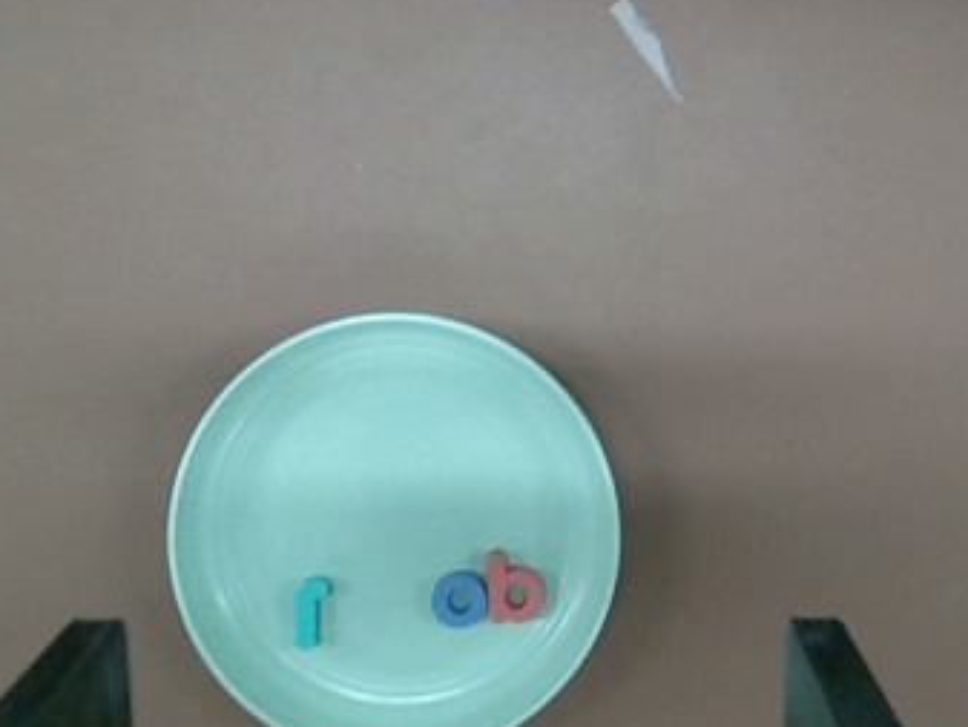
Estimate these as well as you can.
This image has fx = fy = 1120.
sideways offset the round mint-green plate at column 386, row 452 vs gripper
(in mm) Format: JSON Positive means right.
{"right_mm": -57}
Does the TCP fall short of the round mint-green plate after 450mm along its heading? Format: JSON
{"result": false}
